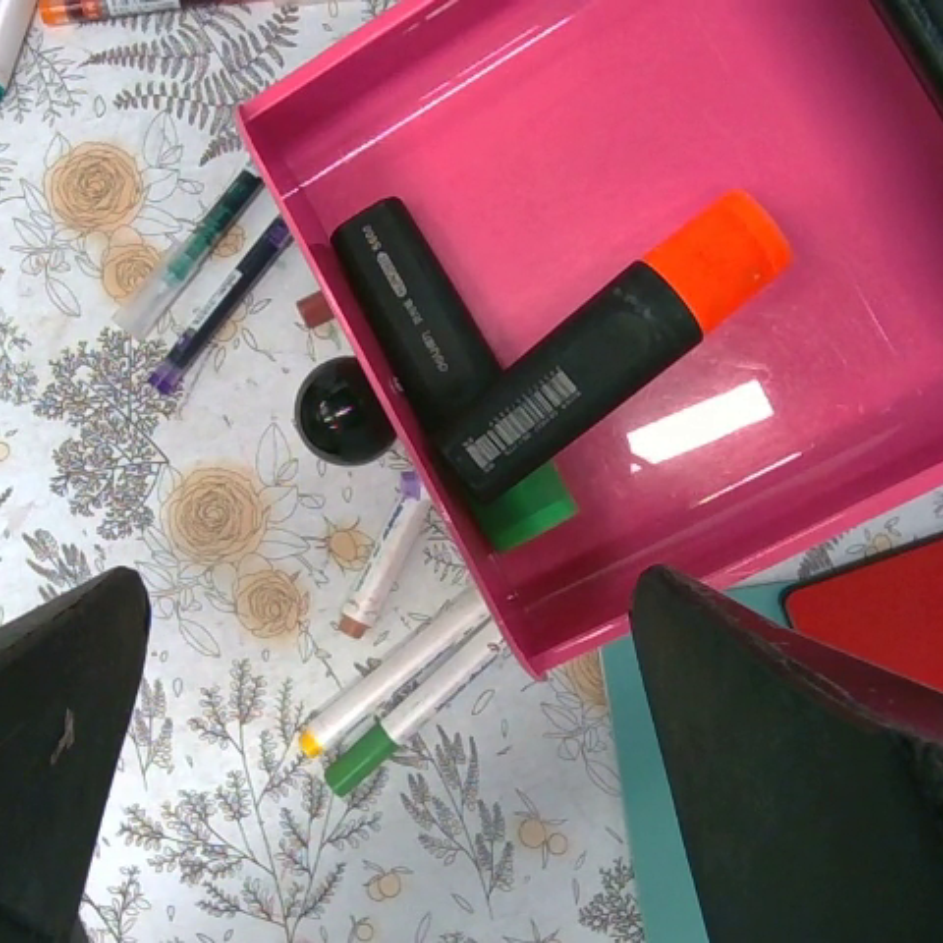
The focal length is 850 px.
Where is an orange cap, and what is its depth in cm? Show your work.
Position in the image: (723, 256)
Endpoints: (677, 294), (769, 217)
Size in the image = √((769 - 677)² + (294 - 217)²) = 120 px
True size ≈ 3.2 cm
Distance = focal length · true size / size in the image = 850 · 3.2 / 120 = 22.7 cm
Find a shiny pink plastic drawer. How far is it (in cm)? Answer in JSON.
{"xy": [554, 118], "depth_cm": 24.1}
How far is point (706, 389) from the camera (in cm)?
23.5
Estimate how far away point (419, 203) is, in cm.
24.9
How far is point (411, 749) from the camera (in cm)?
33.9
